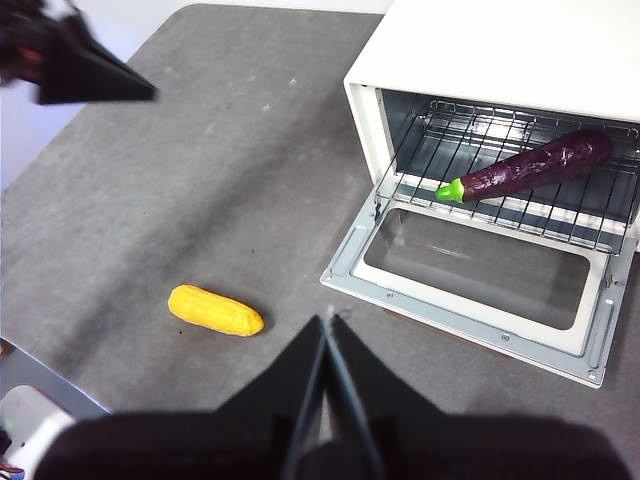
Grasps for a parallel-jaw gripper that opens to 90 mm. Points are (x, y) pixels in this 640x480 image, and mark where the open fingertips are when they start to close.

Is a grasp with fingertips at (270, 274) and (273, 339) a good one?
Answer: No

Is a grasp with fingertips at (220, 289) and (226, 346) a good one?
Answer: Yes

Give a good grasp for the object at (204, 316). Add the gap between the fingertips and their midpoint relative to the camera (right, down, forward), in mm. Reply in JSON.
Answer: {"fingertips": [[207, 338], [232, 295]], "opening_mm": 61, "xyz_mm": [-135, 98, 565]}

